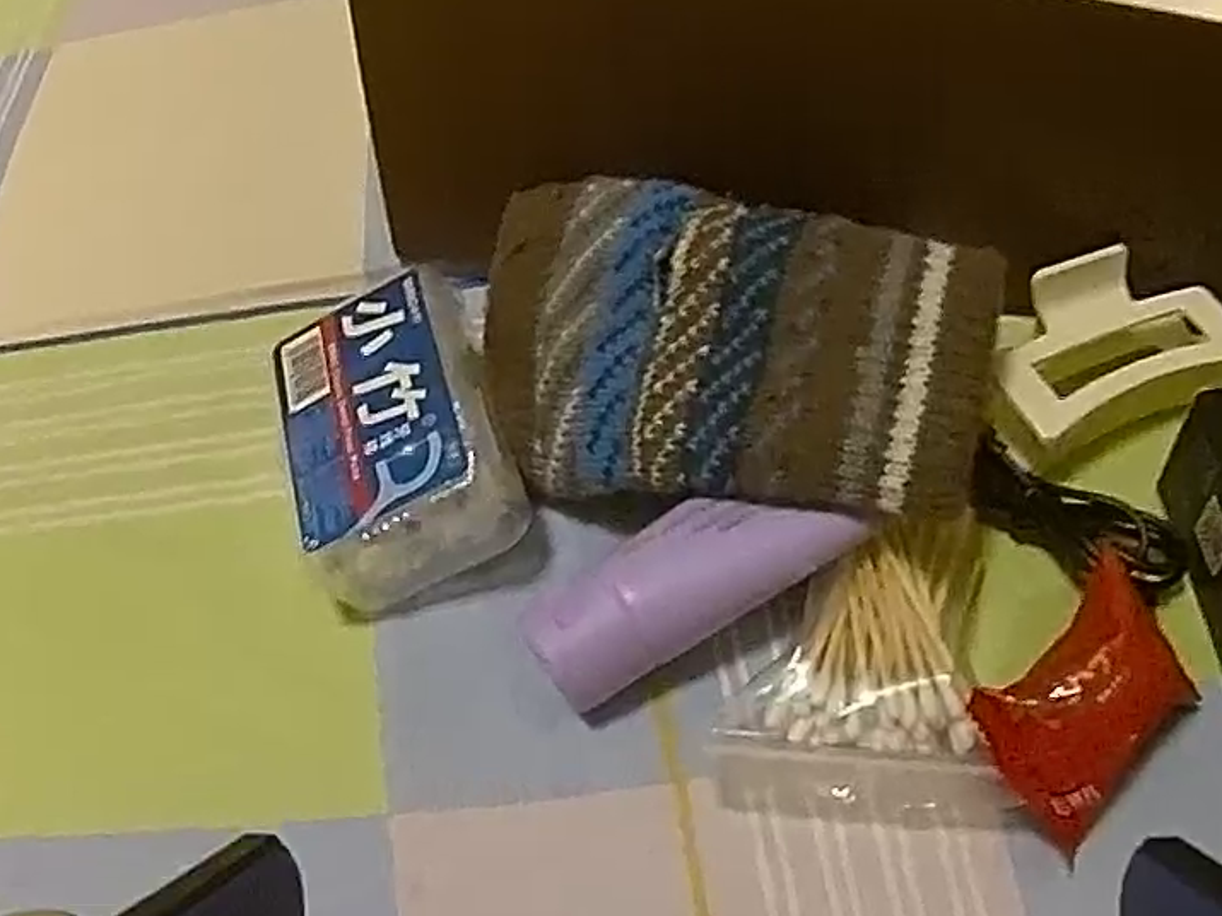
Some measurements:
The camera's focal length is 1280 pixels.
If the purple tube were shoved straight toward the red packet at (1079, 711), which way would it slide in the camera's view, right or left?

right

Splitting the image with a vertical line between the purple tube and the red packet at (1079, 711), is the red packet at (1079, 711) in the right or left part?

right

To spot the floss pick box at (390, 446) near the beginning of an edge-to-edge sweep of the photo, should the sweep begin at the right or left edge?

left

